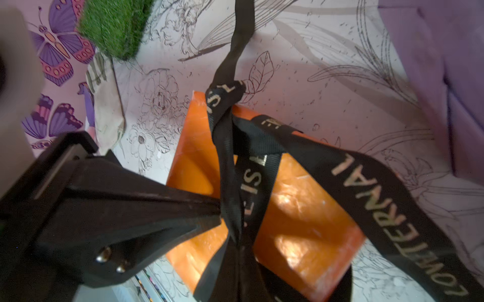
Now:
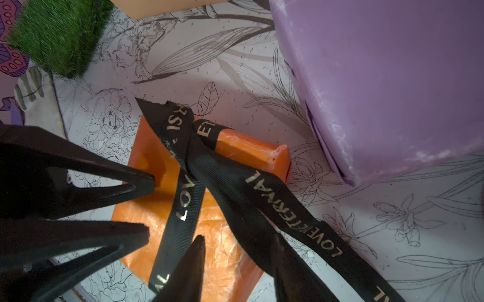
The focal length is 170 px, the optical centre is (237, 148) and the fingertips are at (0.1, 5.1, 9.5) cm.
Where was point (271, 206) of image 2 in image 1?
[370, 216]
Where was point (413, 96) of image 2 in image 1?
out of view
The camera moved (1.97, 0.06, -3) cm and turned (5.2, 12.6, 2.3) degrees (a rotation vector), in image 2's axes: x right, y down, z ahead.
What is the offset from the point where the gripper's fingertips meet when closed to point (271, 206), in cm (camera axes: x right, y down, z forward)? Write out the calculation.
Match in image 1: (370, 216)
Lens distortion: small
Corrected for the turn = (370, 216) rotated by (-5.2, -12.6, -2.3) degrees = (324, 220)
Parallax in x = 324 − 271 = 53 px
Pixels from centre = 324 − 237 = 87 px
Depth = (focal length × move right − pixels from centre × move ahead) / parallax = (170 × 1.97 − 87 × (-3)) / 53 = (334.9 − (-261)) / 53 = 595.9 / 53 = 11.2 cm
Right of the camera ≈ 2.2 cm
Down from the camera ≈ 3.6 cm
From the fingertips = (right, down, depth) − fingertips = (2.2, 3.6, 11.2) − (0.1, 5.1, 9.5) = (2.1, -1.5, 1.7) cm
Would the fingertips close on that exact spot? no
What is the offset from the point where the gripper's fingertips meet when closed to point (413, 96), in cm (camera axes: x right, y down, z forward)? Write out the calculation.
Match in image 1: out of view, so can't triangulate
Estimated depth ≈ 8.5 cm
Right of the camera ≈ 8.8 cm
Down from the camera ≈ -2.4 cm
From the fingertips = (right, down, depth) − fingertips = (8.8, -2.4, 8.5) − (0.1, 5.1, 9.5) = (8.7, -7.5, -1.0) cm
Would the fingertips close on that exact spot? no
